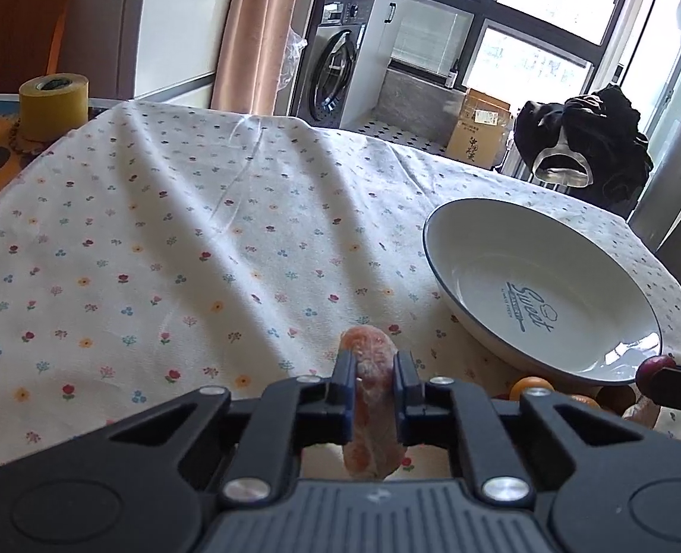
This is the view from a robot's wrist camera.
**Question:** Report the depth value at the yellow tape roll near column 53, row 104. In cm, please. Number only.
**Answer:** 34.1

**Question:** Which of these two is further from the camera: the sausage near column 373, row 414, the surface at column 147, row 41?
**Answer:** surface at column 147, row 41

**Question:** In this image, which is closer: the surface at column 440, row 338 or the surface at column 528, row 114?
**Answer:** surface at column 440, row 338

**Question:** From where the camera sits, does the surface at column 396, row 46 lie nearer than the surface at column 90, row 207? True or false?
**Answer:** False

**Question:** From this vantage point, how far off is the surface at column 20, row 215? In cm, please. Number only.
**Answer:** 25.8

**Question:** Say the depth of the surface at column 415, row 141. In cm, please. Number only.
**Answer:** 261.9

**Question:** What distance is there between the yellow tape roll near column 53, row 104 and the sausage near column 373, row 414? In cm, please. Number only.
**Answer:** 41.8

